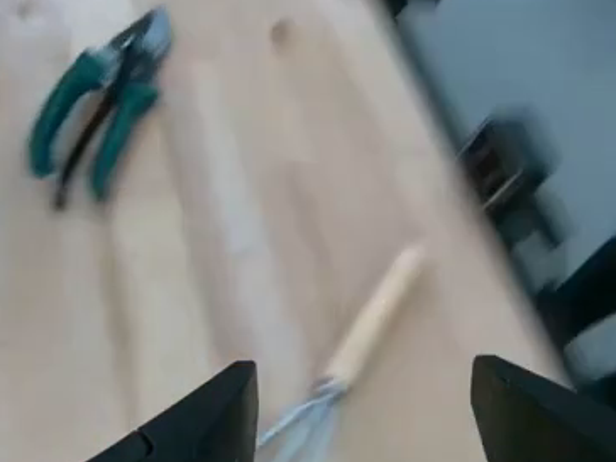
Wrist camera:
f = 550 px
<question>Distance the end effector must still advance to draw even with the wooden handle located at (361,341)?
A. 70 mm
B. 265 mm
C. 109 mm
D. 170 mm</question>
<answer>D</answer>
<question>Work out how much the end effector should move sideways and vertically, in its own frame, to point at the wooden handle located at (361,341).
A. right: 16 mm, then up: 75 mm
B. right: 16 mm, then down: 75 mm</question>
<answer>B</answer>
